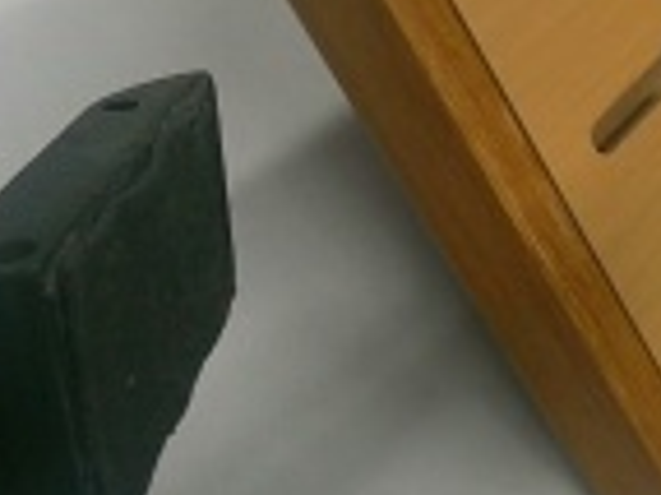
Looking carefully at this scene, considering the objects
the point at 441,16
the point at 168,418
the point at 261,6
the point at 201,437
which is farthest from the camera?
the point at 261,6

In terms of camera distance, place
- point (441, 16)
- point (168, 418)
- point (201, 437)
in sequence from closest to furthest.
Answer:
point (168, 418) < point (441, 16) < point (201, 437)

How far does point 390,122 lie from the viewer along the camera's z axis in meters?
0.132

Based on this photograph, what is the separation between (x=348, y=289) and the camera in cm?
17.1

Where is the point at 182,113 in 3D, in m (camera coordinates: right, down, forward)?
(-0.014, -0.013, 0.101)

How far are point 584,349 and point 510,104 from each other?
0.116ft

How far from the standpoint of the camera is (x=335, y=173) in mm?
179

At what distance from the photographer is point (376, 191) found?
0.589ft

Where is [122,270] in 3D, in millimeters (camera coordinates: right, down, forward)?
(-17, 2, 87)

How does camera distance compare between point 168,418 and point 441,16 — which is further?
point 441,16

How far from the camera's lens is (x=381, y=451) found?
0.162 metres

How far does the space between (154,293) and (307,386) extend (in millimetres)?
72

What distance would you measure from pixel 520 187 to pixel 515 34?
2.0cm

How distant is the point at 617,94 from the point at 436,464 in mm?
65

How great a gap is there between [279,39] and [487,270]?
0.072 m

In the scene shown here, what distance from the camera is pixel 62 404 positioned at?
0.081 metres

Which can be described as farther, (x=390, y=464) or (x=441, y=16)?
(x=390, y=464)

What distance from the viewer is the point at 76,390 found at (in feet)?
0.268

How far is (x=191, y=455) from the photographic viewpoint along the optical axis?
6.13 inches

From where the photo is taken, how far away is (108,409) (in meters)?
0.085

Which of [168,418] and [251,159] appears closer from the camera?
[168,418]

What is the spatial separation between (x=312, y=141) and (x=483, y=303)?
52mm

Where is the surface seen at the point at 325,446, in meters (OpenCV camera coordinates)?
(0.000, 0.031, 0.160)
